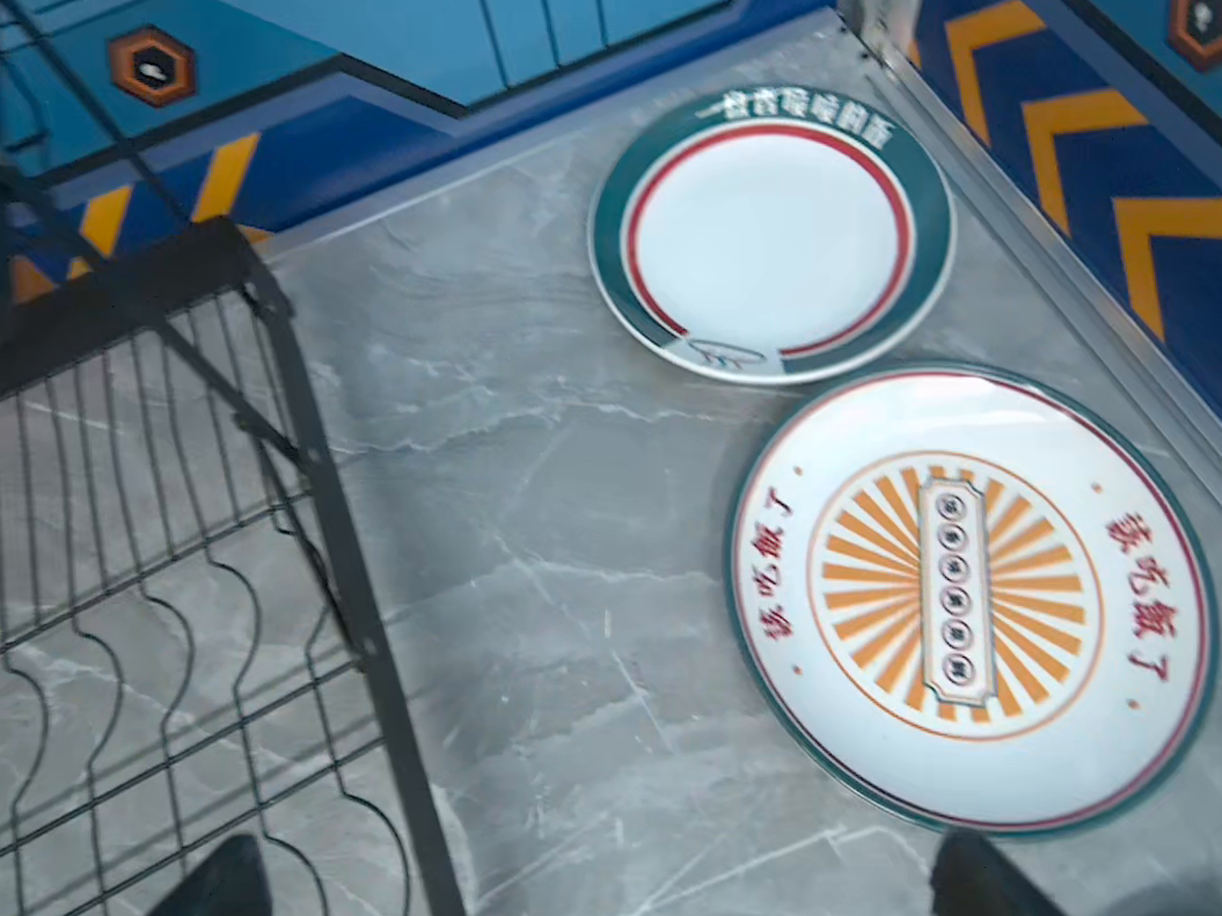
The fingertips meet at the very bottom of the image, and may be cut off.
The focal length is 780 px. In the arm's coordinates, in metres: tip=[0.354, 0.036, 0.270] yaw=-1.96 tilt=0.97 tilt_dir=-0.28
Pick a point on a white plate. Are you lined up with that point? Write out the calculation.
White plate: at (1063, 600)
Where the gripper would land, going straight down: (705, 886)
Gap right in the image ≈ 0.165 m
Gap up in the image ≈ 0.107 m
Image right, in the arm's axes = (cos(yaw), sin(yaw)) = (cos(-1.96), sin(-1.96)) = (-0.379, -0.925)
Image up, in the arm's axes = (-sin(yaw), cos(yaw)) = (0.925, -0.379)
Move = gap right * image right + gap up * image up = 0.165 * (-0.379, -0.925) + 0.107 * (0.925, -0.379) = (0.036, -0.193) m
New position = tip + move = (0.354, 0.036) + (0.036, -0.193) = (0.390, -0.157) m
Length of the move = sqrt(0.036^2 + (-0.193)^2) = 0.196 m
Lined up (within 0.02 m)? 0.196 >= 0.02, so no
